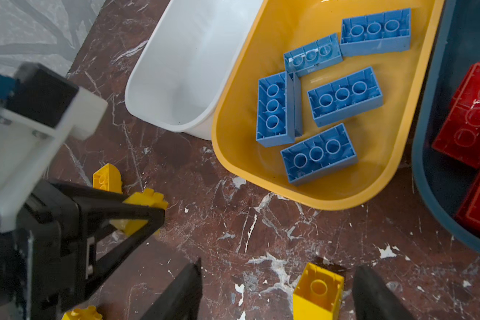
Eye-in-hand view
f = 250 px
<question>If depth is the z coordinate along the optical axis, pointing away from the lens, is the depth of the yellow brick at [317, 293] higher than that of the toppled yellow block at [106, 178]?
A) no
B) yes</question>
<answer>A</answer>
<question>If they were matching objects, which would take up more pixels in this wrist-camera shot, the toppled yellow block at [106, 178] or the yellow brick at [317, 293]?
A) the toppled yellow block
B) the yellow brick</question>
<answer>B</answer>
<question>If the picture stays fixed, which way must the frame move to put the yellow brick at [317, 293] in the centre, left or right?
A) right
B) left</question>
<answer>A</answer>
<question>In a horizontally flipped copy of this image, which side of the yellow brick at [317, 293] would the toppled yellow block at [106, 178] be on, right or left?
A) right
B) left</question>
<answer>A</answer>
